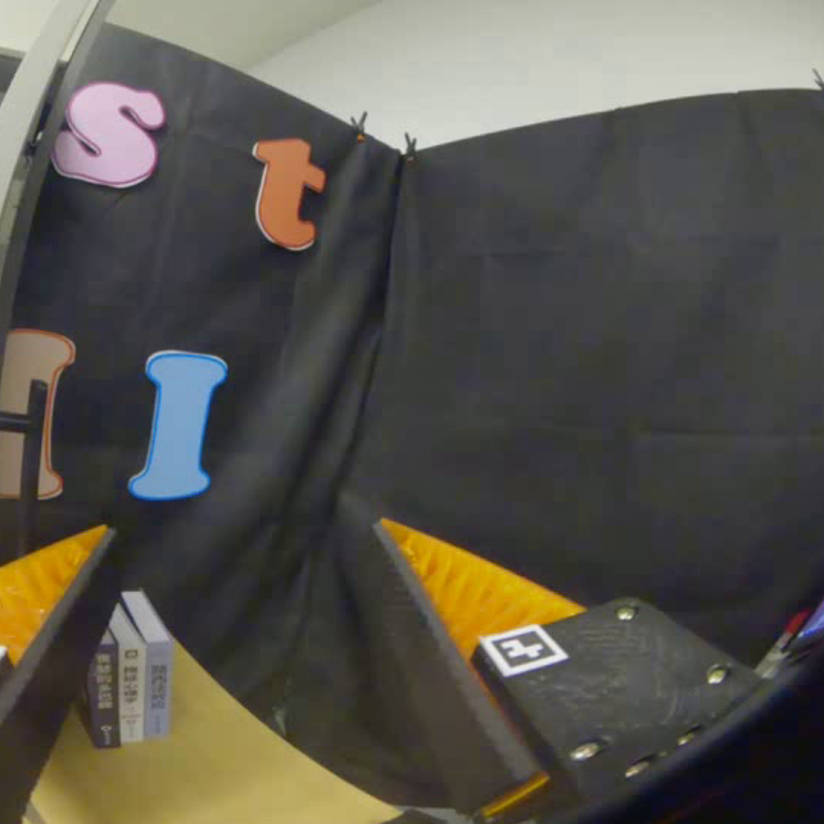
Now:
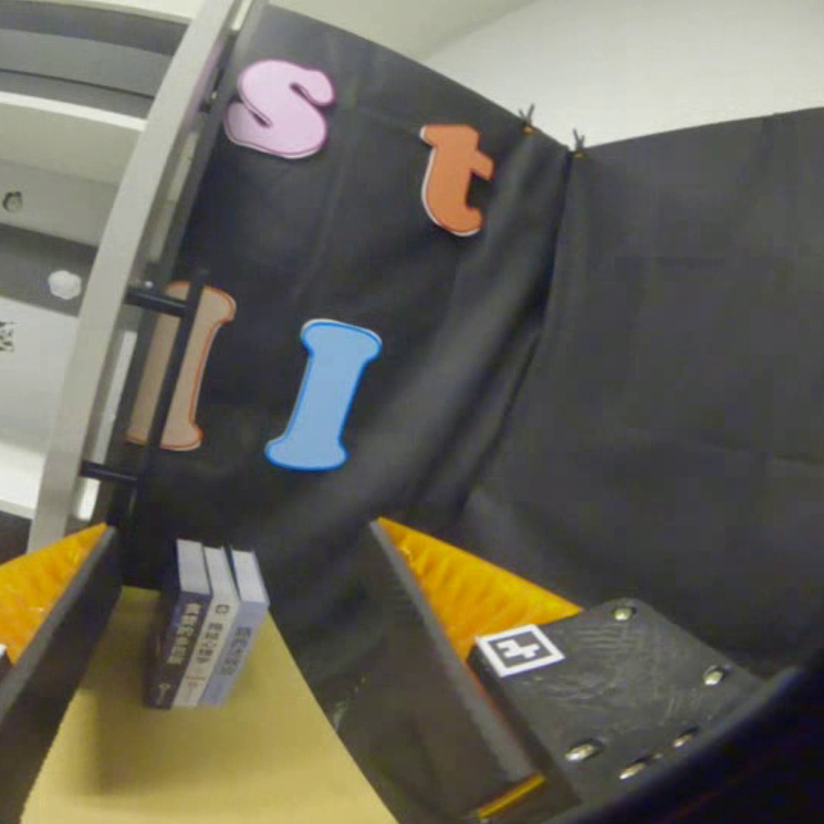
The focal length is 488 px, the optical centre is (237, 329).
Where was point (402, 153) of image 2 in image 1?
[235, 172]
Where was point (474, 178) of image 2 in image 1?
[307, 191]
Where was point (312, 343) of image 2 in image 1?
[158, 375]
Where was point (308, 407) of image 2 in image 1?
[163, 439]
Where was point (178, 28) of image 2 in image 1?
[9, 61]
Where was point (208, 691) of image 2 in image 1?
[149, 726]
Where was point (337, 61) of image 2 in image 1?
[168, 81]
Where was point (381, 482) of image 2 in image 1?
[248, 500]
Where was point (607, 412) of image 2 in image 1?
[461, 406]
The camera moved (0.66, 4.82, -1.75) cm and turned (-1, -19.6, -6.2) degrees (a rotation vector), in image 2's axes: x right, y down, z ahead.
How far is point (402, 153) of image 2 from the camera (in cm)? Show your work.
In image 1: (235, 172)
Lens distortion: too large to triangulate
Depth ≈ 84.3 cm
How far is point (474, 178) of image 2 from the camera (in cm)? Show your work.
In image 1: (307, 191)
Lens distortion: too large to triangulate
Depth ≈ 88.3 cm
